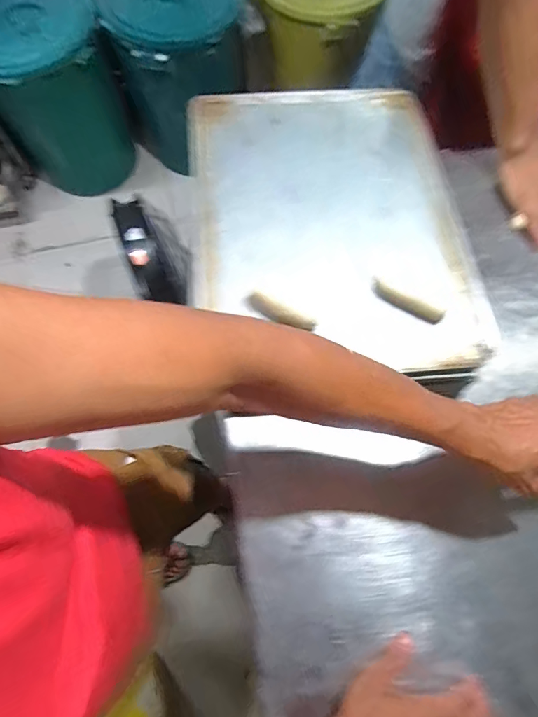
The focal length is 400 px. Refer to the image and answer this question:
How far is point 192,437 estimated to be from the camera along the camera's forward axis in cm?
117.5

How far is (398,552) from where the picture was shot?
0.479 meters

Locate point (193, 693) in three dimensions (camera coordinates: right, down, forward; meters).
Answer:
(-0.189, 0.843, 1.004)

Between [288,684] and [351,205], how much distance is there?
58.2 cm

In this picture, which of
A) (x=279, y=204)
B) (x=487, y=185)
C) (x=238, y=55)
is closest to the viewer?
(x=279, y=204)

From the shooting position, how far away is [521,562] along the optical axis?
473 mm

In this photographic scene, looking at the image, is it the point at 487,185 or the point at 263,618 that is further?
the point at 487,185

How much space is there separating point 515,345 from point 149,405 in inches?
21.46

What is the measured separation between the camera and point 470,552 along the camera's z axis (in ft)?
1.567

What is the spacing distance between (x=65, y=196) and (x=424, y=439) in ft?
5.544

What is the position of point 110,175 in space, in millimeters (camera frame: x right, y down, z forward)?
(-633, -730, 1592)

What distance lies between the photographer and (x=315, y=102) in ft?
1.988

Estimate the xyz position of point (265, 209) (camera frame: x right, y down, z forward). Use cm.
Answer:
(-0.5, -20.5, 55.0)

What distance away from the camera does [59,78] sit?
112.1 cm

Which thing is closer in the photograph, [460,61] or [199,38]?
[460,61]

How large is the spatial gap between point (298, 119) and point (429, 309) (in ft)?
1.151

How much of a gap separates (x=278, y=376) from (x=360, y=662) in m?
0.369

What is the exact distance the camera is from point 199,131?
0.593 metres

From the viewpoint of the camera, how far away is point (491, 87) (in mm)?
554

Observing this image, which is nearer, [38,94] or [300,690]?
[300,690]

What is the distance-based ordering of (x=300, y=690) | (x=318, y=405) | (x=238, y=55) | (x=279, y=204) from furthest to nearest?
(x=238, y=55) > (x=279, y=204) > (x=300, y=690) > (x=318, y=405)

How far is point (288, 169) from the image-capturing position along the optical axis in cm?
56.5

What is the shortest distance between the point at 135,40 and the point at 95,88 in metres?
0.190
